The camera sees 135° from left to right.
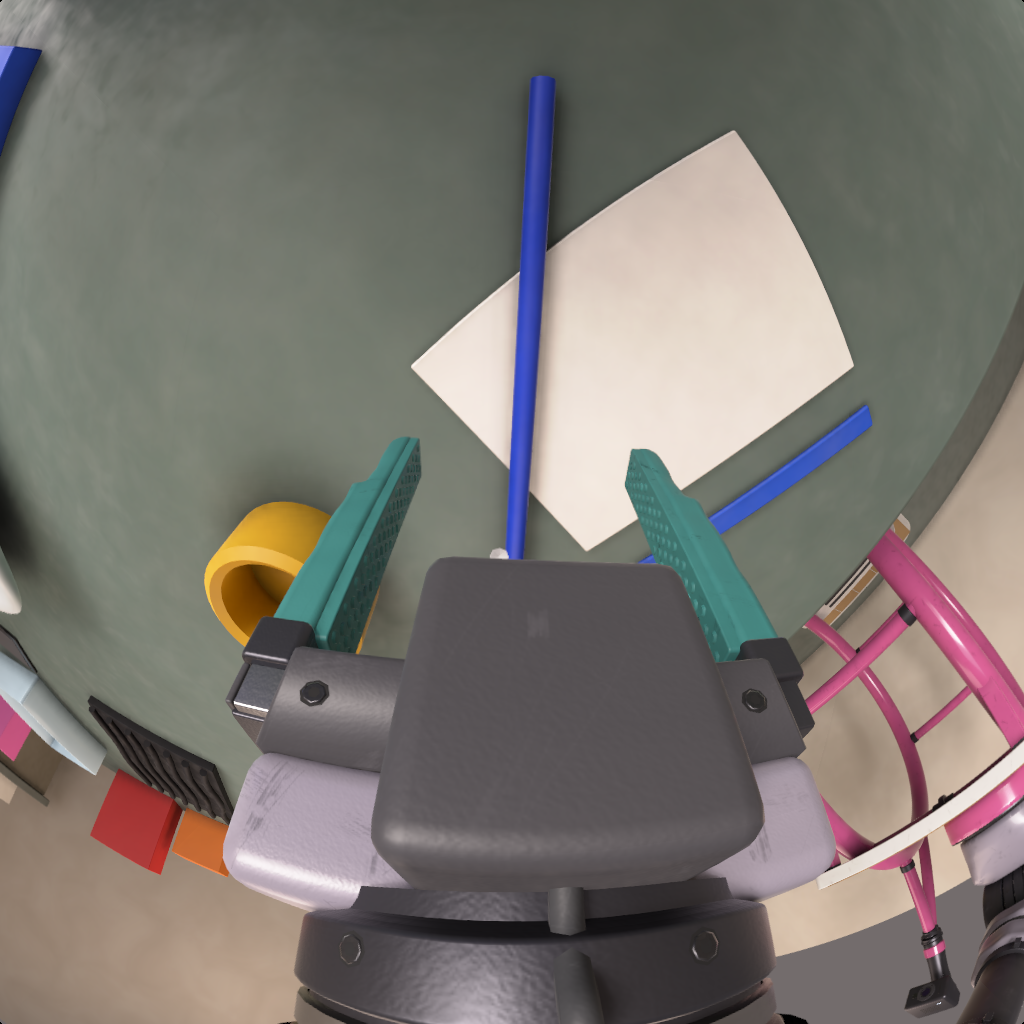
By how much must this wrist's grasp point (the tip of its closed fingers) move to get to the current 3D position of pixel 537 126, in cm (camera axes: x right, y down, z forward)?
(0.6, -15.3, -2.6)

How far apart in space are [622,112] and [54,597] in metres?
0.778

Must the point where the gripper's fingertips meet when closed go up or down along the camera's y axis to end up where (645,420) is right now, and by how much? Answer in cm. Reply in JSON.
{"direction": "up", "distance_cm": 3.2}

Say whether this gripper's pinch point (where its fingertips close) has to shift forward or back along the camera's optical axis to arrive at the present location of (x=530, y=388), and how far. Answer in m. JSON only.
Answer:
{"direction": "forward", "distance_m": 0.046}

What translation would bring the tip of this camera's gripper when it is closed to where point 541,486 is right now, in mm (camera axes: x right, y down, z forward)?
(12, 5, 89)

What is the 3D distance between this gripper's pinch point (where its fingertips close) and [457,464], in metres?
0.093

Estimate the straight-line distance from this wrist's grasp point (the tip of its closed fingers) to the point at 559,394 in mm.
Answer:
75

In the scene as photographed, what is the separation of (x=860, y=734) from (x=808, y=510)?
1.714 m

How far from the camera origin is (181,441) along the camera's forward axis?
0.241 metres

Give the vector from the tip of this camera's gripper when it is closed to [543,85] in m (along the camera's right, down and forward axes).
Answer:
(0.009, -0.173, -0.038)

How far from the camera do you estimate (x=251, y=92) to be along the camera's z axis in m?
0.125

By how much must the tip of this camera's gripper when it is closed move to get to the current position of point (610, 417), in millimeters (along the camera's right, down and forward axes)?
(49, -32, 65)

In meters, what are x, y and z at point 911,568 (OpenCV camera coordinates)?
(0.568, 0.080, 0.431)

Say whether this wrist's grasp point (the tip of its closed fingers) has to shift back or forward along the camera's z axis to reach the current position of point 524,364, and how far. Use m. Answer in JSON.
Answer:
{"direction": "forward", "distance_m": 0.039}

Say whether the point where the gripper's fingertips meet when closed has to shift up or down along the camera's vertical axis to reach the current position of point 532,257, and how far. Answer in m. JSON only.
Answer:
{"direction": "up", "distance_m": 0.098}

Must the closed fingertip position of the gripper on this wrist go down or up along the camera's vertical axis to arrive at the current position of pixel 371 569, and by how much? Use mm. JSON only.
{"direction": "down", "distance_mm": 35}

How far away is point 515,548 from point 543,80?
25.8 centimetres

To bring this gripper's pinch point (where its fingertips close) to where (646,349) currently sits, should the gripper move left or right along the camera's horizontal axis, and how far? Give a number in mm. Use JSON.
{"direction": "right", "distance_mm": 66}

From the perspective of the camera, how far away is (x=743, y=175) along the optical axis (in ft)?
0.506

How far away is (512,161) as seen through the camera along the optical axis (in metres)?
0.162
